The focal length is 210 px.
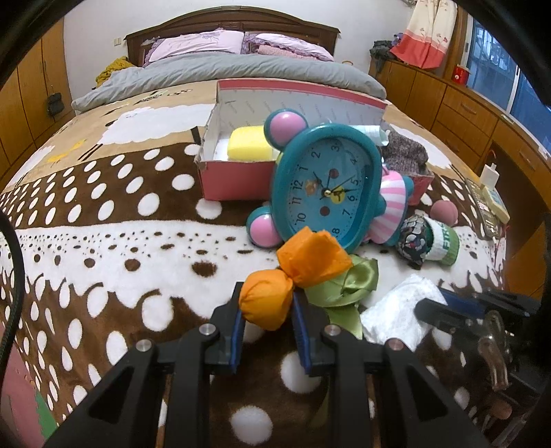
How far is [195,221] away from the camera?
7.35 inches

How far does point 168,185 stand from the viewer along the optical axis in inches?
8.37

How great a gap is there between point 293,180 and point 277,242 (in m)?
0.051

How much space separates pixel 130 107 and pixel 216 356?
0.785 metres

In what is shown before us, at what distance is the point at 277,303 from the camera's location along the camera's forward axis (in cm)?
9.1

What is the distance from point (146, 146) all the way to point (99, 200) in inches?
4.88

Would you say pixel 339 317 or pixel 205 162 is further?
pixel 205 162

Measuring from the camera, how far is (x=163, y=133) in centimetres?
30.9

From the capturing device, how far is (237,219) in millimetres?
194

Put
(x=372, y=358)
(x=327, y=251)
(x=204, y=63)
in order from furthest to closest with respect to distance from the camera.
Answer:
(x=204, y=63)
(x=327, y=251)
(x=372, y=358)

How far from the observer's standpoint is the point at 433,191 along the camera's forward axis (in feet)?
0.852

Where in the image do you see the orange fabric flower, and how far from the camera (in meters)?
(263, 298), 0.090 meters

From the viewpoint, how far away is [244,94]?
0.839ft

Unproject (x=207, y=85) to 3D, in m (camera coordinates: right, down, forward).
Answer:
(-0.219, -0.557, 0.620)

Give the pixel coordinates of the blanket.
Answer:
(103, 248)

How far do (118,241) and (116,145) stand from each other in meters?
0.250

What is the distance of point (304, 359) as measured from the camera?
2.74 inches

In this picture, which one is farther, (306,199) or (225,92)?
(225,92)

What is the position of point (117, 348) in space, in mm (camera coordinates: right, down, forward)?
(-111, 84, 111)
